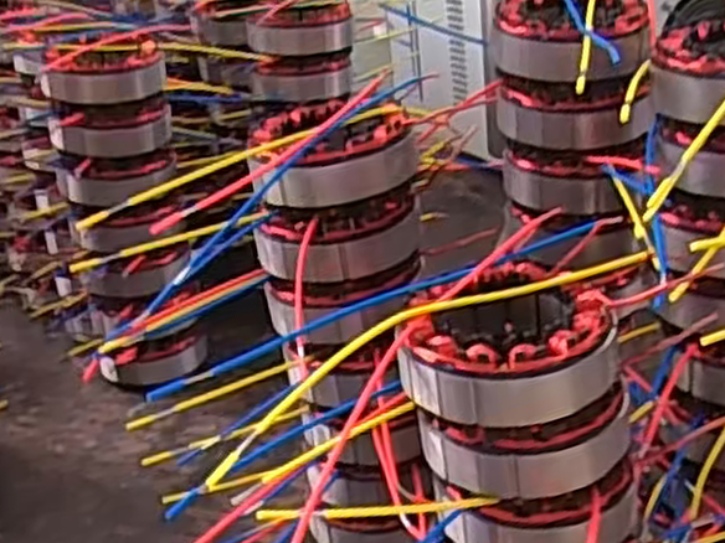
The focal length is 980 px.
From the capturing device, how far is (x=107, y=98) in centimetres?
70.3

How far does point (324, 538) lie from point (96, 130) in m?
0.334

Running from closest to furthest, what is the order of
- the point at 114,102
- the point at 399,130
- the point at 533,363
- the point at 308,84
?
the point at 533,363 → the point at 399,130 → the point at 114,102 → the point at 308,84

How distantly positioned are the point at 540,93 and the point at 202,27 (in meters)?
0.407

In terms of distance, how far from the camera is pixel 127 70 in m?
0.700

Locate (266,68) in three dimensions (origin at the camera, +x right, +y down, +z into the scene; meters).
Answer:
(-0.077, -0.163, 0.794)

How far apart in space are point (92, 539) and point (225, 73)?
41.8 cm

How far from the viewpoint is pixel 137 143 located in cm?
72.6

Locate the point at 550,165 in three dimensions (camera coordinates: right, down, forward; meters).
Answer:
(0.105, -0.059, 0.546)

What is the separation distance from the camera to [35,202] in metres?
0.835

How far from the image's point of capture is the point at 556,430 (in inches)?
14.94

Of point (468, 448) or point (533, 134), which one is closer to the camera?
point (468, 448)

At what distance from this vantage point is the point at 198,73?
0.905 metres

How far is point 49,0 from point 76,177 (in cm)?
30.9

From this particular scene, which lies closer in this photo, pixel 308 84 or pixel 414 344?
pixel 414 344

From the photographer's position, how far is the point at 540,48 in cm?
53.1

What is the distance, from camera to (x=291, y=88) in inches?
31.67

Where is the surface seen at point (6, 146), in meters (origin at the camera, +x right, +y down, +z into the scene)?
(-0.299, -0.105, 0.839)

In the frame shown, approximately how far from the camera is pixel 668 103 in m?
0.452

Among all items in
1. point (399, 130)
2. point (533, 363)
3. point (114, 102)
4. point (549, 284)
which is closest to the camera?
point (533, 363)

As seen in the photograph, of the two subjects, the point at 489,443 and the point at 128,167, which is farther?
the point at 128,167

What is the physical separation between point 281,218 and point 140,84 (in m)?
0.265

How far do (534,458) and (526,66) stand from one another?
24.0 centimetres
